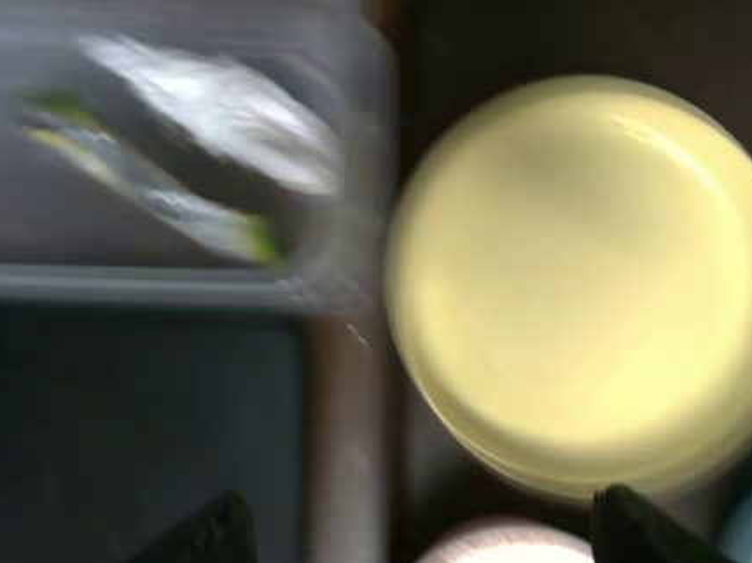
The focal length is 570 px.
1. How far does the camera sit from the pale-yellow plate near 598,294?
0.274 meters
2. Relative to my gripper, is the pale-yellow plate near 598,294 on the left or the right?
right
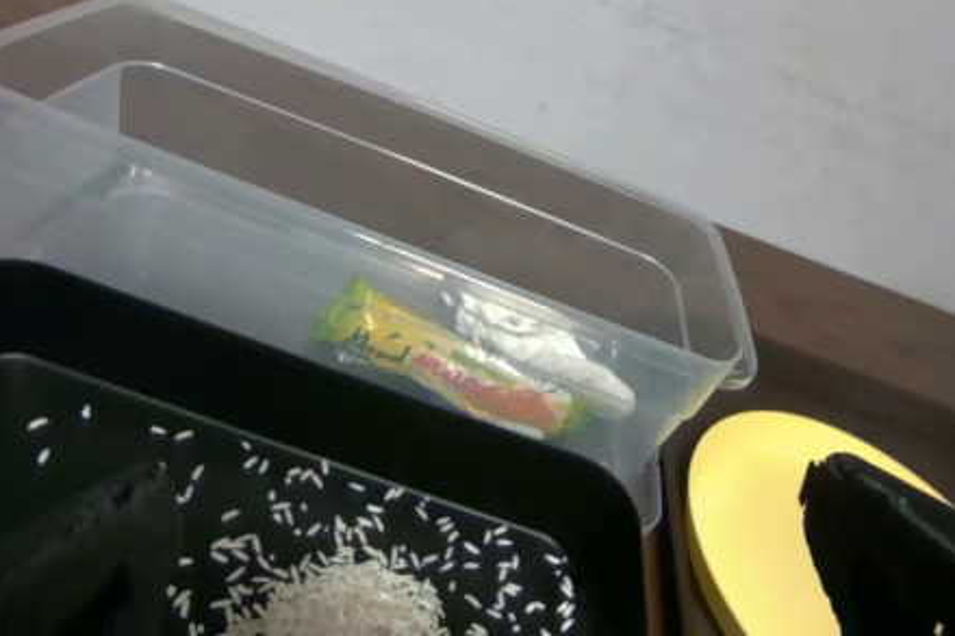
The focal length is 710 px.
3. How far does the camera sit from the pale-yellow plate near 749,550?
0.321 meters
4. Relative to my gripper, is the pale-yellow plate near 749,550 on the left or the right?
right
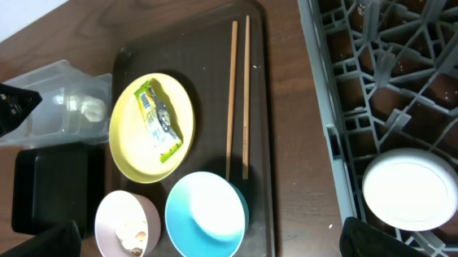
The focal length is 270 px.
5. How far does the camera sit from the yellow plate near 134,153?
0.473 meters
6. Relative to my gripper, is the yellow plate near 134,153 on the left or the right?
left
